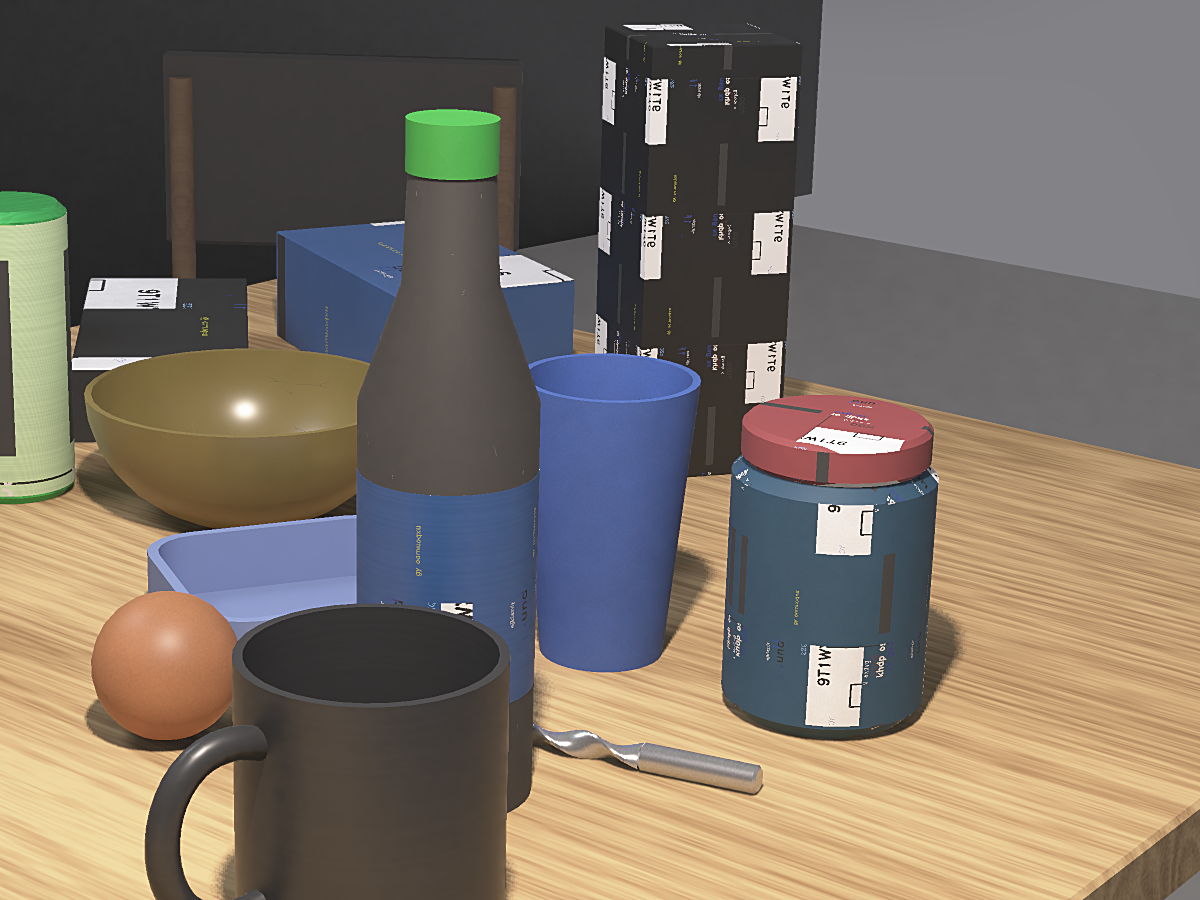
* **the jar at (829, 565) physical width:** 74 mm
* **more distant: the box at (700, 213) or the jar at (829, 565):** The box
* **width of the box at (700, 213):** 96 mm
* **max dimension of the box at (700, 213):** 213 mm
